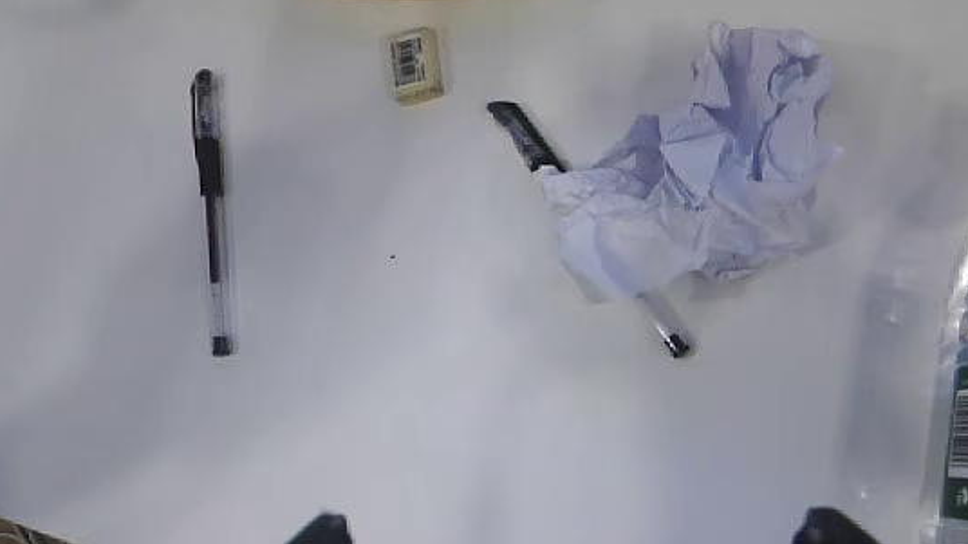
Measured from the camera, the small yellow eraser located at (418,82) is 42.3cm away.
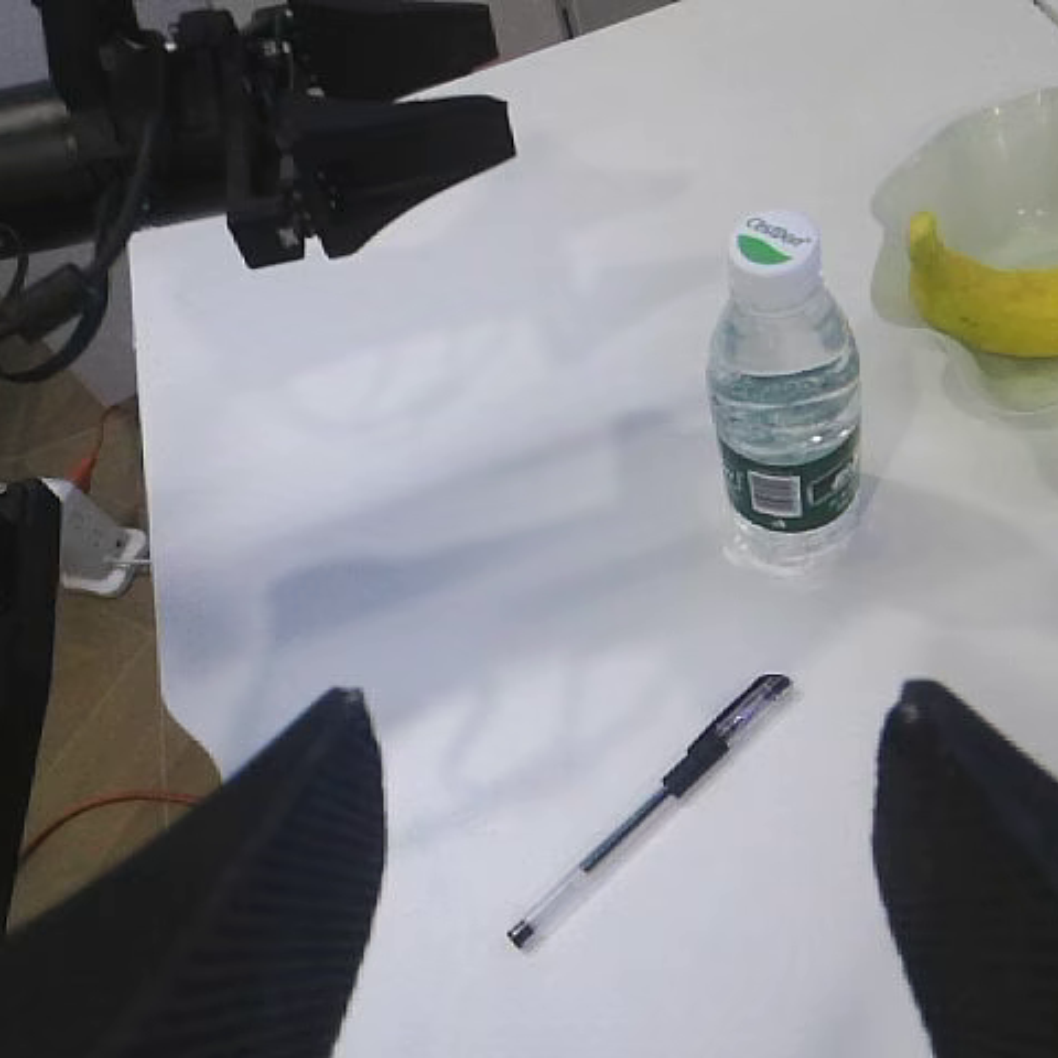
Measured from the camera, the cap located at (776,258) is 38.1cm away.
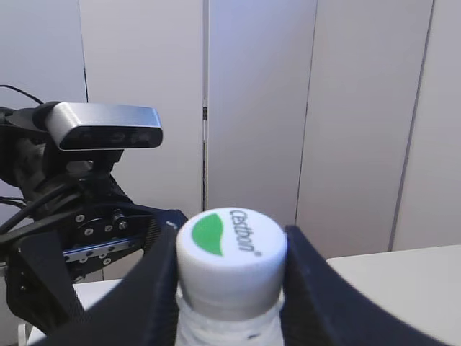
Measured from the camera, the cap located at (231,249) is 9.8cm away.
